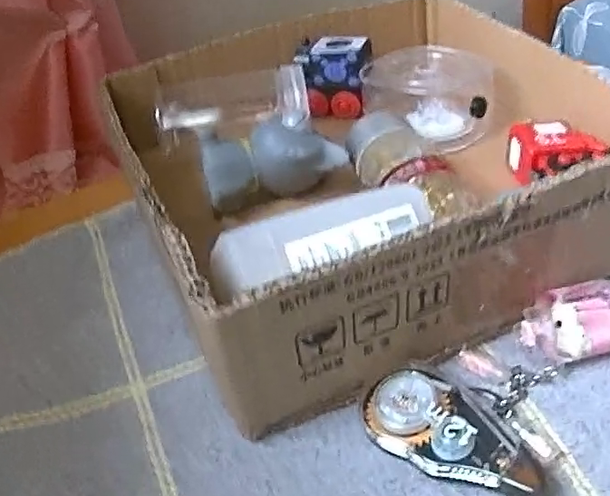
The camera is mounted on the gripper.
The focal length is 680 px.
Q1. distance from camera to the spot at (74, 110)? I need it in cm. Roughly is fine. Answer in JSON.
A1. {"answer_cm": 72}

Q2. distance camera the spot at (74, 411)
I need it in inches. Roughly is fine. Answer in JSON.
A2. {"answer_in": 11}

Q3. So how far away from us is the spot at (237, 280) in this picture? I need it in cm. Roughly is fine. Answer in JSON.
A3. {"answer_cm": 24}

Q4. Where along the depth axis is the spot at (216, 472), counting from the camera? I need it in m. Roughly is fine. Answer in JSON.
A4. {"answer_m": 0.26}

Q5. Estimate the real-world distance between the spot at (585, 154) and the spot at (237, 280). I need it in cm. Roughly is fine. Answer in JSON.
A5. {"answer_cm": 21}

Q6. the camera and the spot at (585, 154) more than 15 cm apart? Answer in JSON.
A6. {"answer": true}

